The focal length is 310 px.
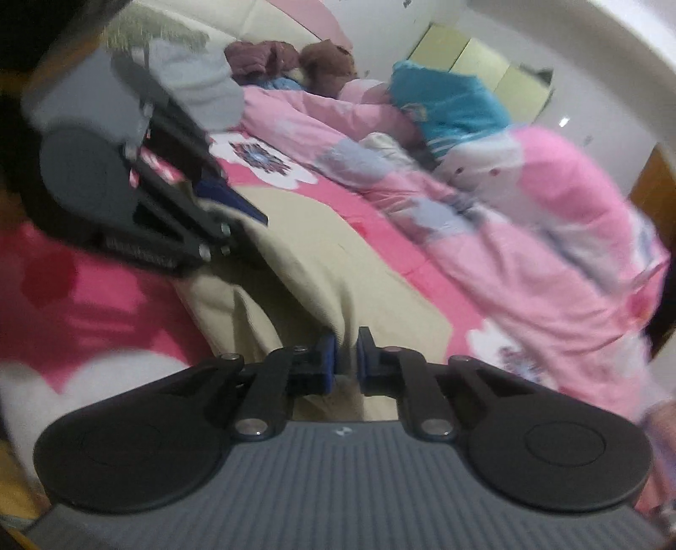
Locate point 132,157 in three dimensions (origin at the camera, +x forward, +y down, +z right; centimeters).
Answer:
(10.6, -4.4, -8.8)

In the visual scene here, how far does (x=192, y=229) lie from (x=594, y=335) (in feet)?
2.236

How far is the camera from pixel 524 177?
0.656 metres

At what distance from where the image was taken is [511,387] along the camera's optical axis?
68 mm

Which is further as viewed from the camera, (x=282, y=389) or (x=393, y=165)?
(x=393, y=165)

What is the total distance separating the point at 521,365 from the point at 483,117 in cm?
64.2

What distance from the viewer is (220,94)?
1.845ft

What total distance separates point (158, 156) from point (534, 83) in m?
2.412

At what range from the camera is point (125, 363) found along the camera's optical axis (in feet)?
0.437

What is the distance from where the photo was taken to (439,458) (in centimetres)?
4.6

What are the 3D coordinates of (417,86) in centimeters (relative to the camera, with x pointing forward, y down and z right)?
(78.7, -49.6, 21.0)

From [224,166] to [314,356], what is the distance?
1.387 feet

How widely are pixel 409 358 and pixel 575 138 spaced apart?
2790mm

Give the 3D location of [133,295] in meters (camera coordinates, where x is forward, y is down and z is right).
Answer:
(0.171, 0.022, -0.135)

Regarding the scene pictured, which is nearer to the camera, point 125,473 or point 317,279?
point 125,473

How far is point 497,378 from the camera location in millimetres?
73

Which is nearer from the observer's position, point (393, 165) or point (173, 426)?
point (173, 426)

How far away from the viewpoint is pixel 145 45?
1.565 ft

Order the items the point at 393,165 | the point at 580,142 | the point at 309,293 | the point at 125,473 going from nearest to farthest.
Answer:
the point at 125,473 → the point at 309,293 → the point at 393,165 → the point at 580,142

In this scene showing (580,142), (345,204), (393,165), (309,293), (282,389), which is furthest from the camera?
(580,142)

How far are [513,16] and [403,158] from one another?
2.576 metres

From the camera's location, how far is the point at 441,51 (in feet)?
6.155

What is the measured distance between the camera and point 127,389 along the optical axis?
12.3 centimetres
